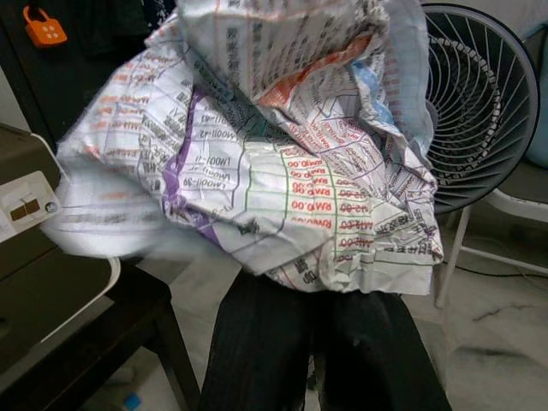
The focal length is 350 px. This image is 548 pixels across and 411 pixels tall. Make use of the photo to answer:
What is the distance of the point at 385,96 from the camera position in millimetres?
96

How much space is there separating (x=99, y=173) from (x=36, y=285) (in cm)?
37.9

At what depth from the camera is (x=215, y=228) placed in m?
0.063

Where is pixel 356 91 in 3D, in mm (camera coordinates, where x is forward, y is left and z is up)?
(93, -22, 30)

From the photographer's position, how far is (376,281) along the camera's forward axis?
0.065 m

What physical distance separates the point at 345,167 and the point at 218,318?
44 mm

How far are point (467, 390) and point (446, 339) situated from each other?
12.3cm

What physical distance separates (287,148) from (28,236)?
37.6 centimetres

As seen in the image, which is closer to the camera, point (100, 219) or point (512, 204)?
point (100, 219)

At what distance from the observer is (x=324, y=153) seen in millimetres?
82

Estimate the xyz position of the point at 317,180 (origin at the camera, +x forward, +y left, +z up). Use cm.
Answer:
(7.4, -0.9, 0.5)

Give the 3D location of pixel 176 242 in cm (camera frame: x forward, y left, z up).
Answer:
(6.5, 1.8, -0.7)

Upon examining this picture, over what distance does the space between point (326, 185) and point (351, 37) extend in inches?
1.59

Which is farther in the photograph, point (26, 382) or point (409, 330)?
point (26, 382)

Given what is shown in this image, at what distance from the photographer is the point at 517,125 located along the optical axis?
40.6 centimetres

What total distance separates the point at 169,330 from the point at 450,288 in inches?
32.44

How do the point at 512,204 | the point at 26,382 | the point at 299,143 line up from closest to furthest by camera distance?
the point at 299,143 < the point at 26,382 < the point at 512,204

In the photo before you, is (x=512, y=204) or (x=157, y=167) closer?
(x=157, y=167)

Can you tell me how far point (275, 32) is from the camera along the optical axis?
70 millimetres

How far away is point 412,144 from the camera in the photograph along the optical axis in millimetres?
97

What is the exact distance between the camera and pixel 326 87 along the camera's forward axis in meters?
0.090

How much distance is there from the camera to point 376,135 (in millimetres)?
93

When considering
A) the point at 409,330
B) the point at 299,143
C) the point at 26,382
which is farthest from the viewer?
the point at 26,382
